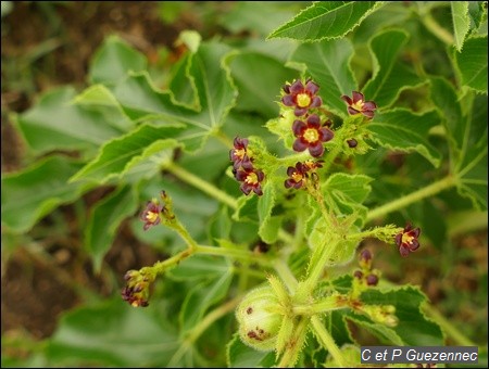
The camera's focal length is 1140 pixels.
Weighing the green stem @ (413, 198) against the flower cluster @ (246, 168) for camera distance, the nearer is the flower cluster.
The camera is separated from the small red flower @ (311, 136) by 20.5 cm.
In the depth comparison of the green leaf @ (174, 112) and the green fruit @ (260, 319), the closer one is the green fruit.
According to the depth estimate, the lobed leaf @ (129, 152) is 26.2 cm from the camera.
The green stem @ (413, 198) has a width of 0.2 cm.
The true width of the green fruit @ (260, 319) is 1.2 cm.
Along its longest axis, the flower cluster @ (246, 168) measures 1.1 cm.
